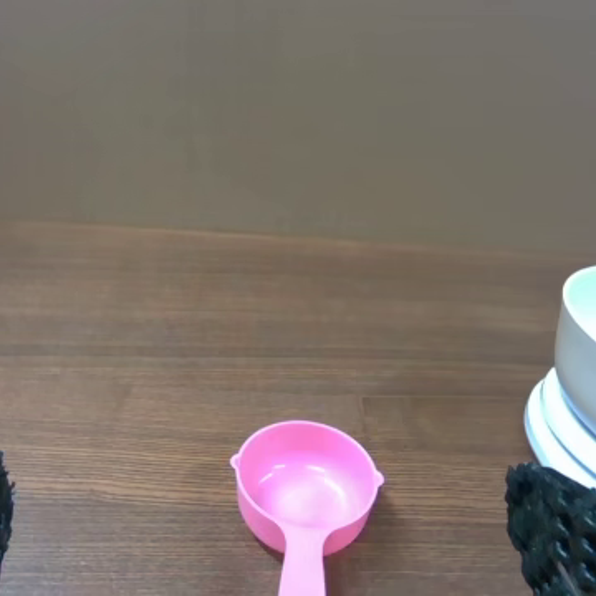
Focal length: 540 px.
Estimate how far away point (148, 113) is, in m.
0.551
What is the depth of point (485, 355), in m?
0.439
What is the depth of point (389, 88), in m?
0.542
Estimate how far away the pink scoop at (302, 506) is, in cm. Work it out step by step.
Actual span ≈ 7.2 cm
Edge pixels: (253, 530), (377, 472)
Apparent span = √((377 - 253)² + (530 - 472)²) = 137 px
Distance from the camera = focal length × actual span / apparent span = 540 × 7.2 / 137 = 28.4 cm
